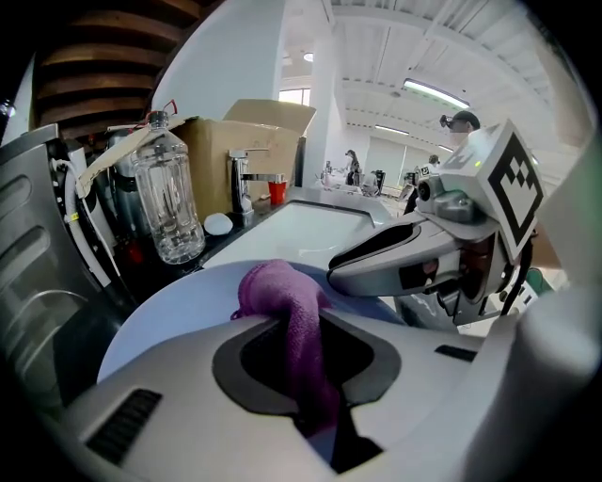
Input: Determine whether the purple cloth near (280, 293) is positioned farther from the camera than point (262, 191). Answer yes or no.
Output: No
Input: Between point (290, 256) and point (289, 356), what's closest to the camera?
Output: Point (289, 356)
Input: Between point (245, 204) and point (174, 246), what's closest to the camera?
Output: Point (174, 246)
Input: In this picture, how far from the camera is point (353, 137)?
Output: Approximately 386 centimetres
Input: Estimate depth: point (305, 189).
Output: Approximately 73 centimetres
